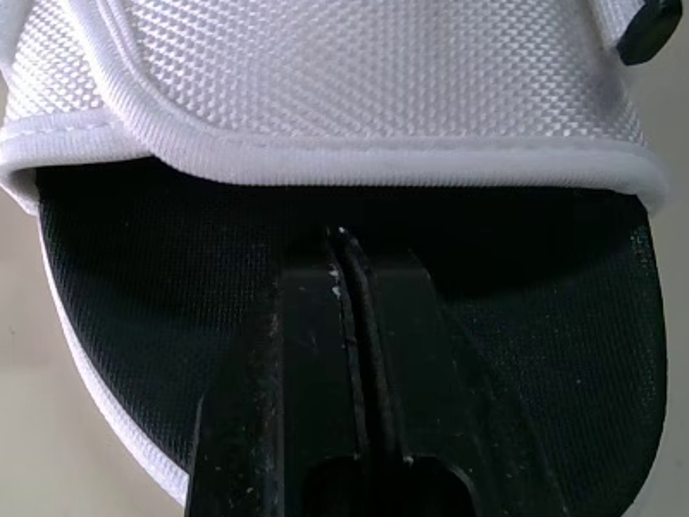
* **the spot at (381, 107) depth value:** 0.09 m.
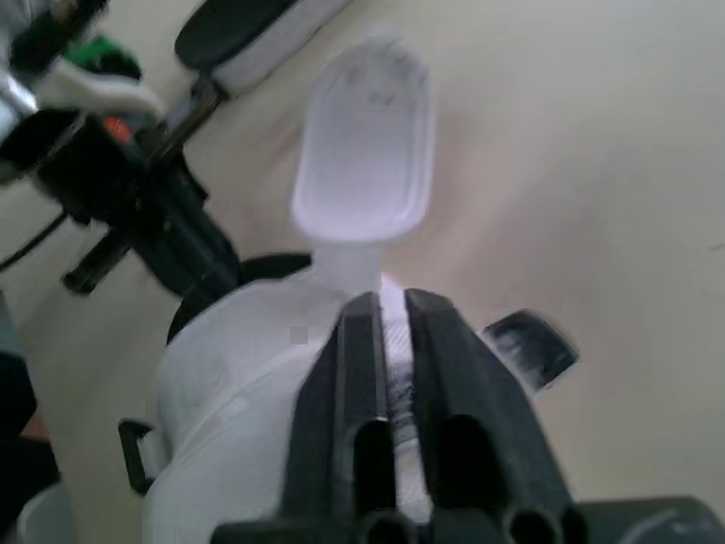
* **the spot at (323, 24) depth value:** 0.26 m.
